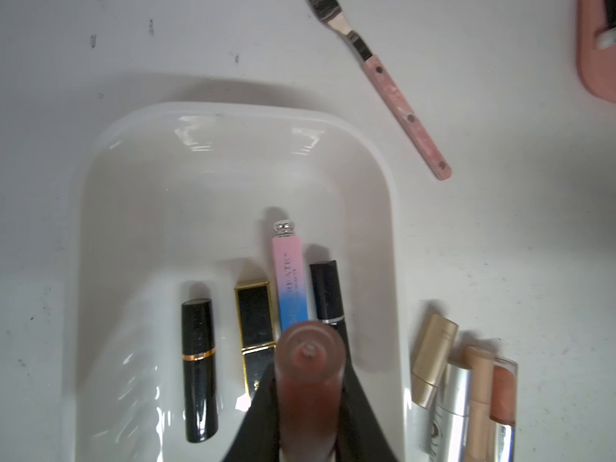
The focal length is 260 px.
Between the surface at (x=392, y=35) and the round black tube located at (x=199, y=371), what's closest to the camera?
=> The round black tube located at (x=199, y=371)
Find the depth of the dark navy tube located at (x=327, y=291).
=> 18.2 cm
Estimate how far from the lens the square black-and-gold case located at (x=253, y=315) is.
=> 16.6 cm
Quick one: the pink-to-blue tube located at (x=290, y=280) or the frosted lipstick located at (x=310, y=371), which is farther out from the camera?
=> The pink-to-blue tube
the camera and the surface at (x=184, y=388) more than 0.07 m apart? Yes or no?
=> Yes
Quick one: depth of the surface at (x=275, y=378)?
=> 8.0 cm
